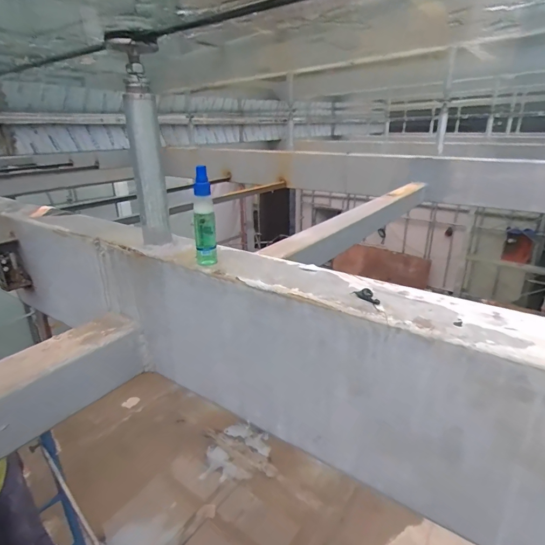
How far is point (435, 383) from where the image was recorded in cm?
36.7

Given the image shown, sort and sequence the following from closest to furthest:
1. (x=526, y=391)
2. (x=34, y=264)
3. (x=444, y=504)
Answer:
(x=526, y=391), (x=444, y=504), (x=34, y=264)

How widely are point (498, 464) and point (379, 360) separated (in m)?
0.143

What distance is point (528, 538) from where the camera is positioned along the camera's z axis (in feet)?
1.185

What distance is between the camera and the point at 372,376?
1.348 feet

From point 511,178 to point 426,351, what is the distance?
1.961m

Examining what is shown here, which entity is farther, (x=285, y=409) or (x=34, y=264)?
(x=34, y=264)

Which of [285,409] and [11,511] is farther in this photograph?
[11,511]

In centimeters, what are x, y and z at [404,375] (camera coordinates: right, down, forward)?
(13.8, 10.8, 38.5)

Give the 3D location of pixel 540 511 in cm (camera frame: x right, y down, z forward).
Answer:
(25.2, 22.5, 34.6)

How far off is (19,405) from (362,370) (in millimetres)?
465

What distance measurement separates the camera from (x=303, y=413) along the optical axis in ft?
1.643

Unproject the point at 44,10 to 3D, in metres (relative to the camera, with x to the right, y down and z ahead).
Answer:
(-0.407, -0.468, 0.664)

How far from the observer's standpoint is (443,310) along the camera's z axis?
392 mm

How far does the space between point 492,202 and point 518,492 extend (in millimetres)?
1984

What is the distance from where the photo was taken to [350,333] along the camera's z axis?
1.334ft

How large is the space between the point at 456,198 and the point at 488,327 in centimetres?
196.5

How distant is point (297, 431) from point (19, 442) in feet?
1.284

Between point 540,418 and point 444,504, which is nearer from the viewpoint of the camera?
point 540,418

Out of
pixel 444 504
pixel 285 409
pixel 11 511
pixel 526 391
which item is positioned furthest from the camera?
pixel 11 511

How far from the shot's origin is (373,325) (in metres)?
0.388

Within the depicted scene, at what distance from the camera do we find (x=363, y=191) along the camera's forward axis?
231.4 centimetres

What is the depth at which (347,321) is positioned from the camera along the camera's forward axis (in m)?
0.402
